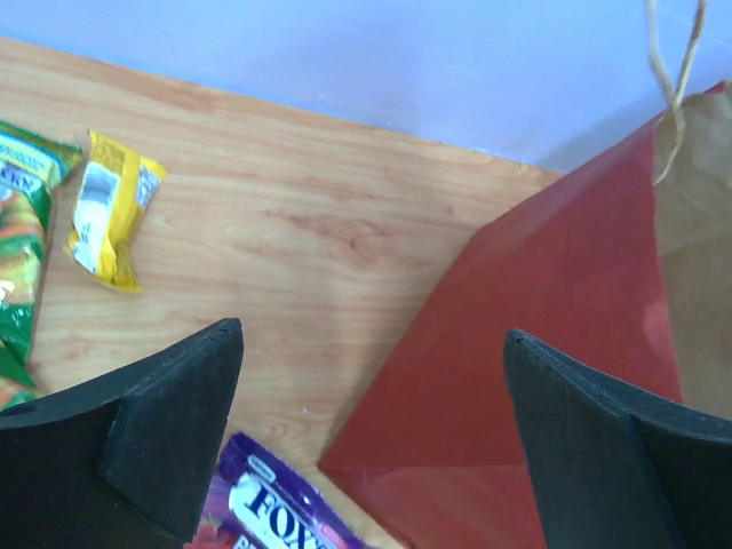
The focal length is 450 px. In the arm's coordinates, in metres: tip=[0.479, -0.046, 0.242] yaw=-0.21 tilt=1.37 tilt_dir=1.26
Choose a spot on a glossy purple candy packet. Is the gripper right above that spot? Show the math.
Glossy purple candy packet: at (260, 500)
Spot straight below the gripper: (238, 425)
Error right in the picture ≈ 0.018 m
Error up in the picture ≈ -0.050 m
Picture right, in the arm's axes = (cos(yaw), sin(yaw)) = (cos(-0.21), sin(-0.21)) = (0.978, -0.208)
Picture up, in the arm's axes = (-sin(yaw), cos(yaw)) = (0.208, 0.978)
Move = error right × picture right + error up × picture up = 0.018 × (0.978, -0.208) + (-0.050) × (0.208, 0.978) = (0.007, -0.053) m
Goal = tip + move = (0.479, -0.046) + (0.007, -0.053) = (0.486, -0.099) m
Distance to move = √(0.007² + (-0.053)²) = 0.053 m
Lined up (within 0.02 m)? 0.053 ≥ 0.02, so no
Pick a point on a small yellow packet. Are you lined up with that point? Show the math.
Small yellow packet: at (120, 182)
Spot straight below the gripper: (238, 425)
Error right in the picture ≈ -0.116 m
Error up in the picture ≈ 0.152 m
Picture right, in the arm's axes = (cos(yaw), sin(yaw)) = (cos(-0.21), sin(-0.21)) = (0.978, -0.208)
Picture up, in the arm's axes = (-sin(yaw), cos(yaw)) = (0.208, 0.978)
Move = error right × picture right + error up × picture up = -0.116 × (0.978, -0.208) + 0.152 × (0.208, 0.978) = (-0.082, 0.173) m
Goal = tip + move = (0.479, -0.046) + (-0.082, 0.173) = (0.397, 0.127) m
Distance to move = √((-0.082)² + 0.173²) = 0.191 m
Lined up (within 0.02 m)? 0.191 ≥ 0.02, so no
